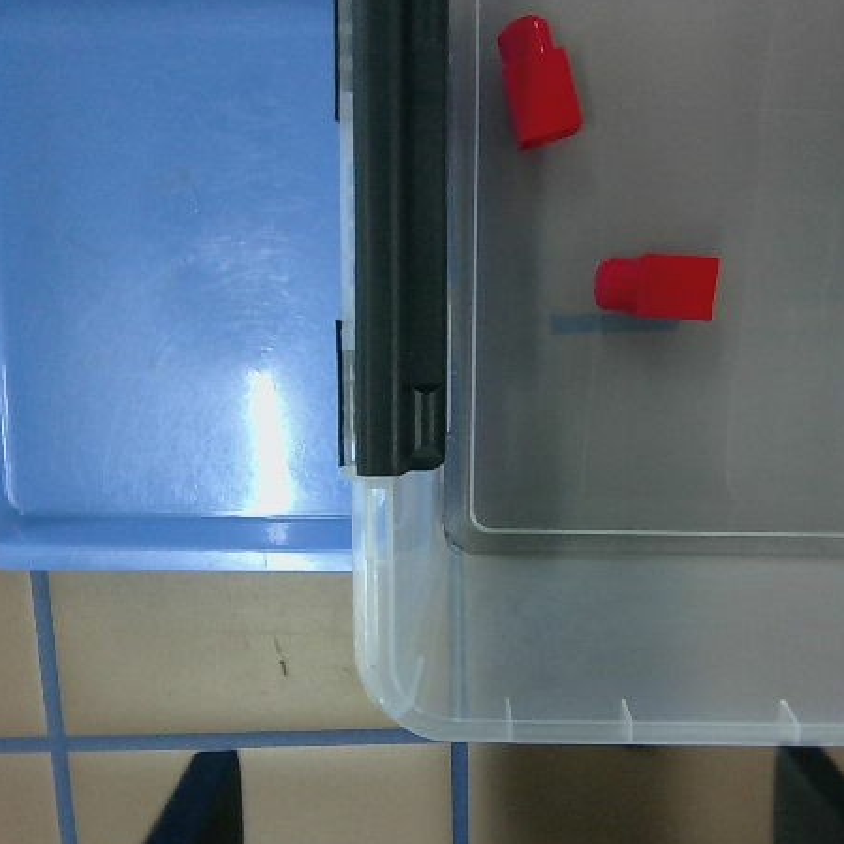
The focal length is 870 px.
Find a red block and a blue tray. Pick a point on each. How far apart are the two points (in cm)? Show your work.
Red block: at (540, 87), depth: about 41.8 cm
Blue tray: at (123, 149), depth: about 46.0 cm
Gap across the image: about 21.7 cm
Depth gap = 46.0 - 41.8 = 4.2 cm
Total distance = sqrt(gap across the image^2 + depth gap^2) = sqrt(21.7^2 + 4.2^2) = 22.1 cm
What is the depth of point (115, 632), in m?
0.507
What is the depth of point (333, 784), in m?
0.523
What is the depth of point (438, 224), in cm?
30.4
